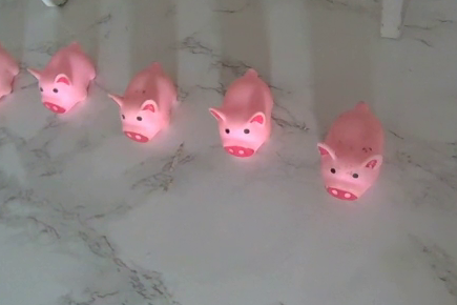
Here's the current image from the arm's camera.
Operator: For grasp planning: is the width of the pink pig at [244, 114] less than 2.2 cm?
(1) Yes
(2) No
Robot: 2
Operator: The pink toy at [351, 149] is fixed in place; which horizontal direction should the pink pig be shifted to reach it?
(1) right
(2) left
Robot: 1
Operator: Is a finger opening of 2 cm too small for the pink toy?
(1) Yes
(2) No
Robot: 1
